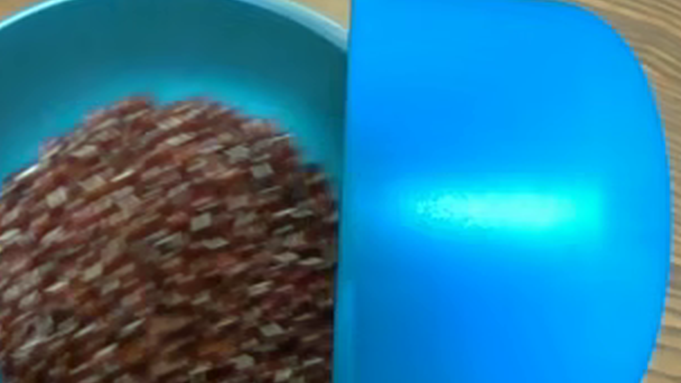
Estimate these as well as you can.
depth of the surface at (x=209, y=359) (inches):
9.2
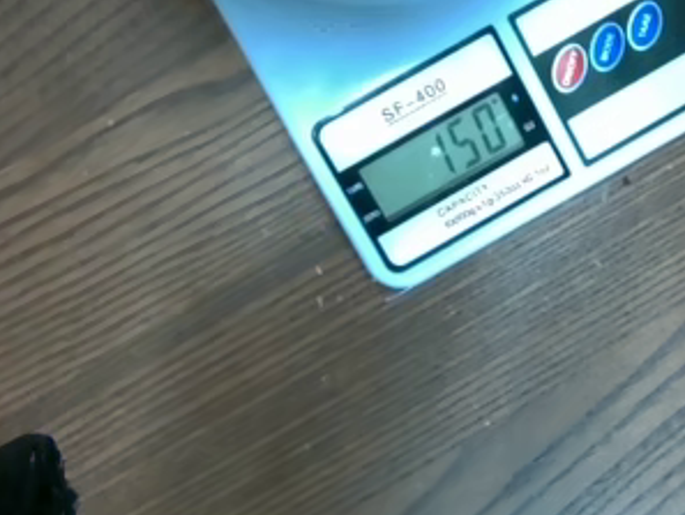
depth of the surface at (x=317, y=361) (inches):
10.5
